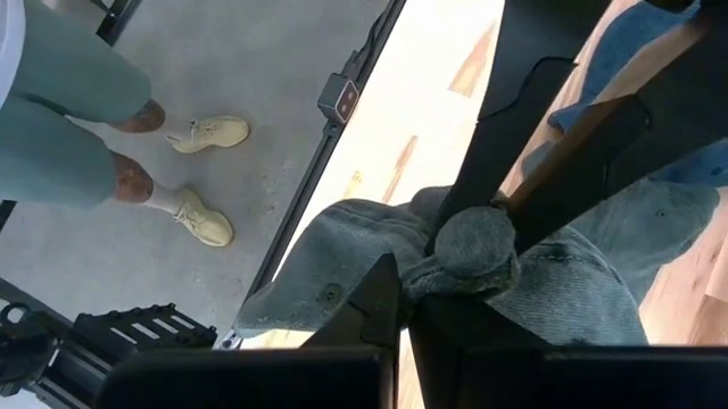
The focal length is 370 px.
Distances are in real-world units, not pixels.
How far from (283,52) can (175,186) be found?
67.6 centimetres

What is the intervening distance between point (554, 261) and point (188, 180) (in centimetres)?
152.9

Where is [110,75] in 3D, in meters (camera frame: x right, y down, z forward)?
(-0.558, -0.278, 0.781)

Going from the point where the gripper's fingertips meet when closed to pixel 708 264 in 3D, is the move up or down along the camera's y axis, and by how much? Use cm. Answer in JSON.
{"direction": "down", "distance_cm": 4.5}

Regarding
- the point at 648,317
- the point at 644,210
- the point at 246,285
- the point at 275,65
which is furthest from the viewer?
the point at 275,65

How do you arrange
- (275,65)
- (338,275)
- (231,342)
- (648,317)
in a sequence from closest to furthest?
(338,275), (648,317), (231,342), (275,65)

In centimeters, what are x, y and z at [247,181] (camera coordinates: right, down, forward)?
(-46.5, -9.0, 138.1)

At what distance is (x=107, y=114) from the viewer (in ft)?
2.704

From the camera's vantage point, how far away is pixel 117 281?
139.3 cm

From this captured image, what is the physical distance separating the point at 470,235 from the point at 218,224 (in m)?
1.330

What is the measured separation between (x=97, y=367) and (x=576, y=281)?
572 mm

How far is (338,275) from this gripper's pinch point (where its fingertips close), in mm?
25

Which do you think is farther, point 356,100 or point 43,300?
point 43,300

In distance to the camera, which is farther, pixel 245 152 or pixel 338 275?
pixel 245 152

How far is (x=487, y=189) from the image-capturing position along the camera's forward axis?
8.6cm

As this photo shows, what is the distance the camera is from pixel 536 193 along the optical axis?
0.274 feet

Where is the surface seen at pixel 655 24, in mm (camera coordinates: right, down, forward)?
(320, -204, 411)

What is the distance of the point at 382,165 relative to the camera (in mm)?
471

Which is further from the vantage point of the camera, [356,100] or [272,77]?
[272,77]

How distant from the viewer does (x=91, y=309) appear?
54.75 inches

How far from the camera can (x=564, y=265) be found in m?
0.103

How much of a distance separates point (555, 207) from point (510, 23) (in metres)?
0.041

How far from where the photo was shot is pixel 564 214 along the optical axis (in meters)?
0.083

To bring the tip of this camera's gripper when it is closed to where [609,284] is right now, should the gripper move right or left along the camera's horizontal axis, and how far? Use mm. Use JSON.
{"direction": "right", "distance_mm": 57}

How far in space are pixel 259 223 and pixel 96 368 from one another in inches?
35.15

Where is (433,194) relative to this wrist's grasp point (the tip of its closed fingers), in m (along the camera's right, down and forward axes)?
(0.010, -0.022, 0.015)

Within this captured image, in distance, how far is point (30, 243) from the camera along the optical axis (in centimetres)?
149.2
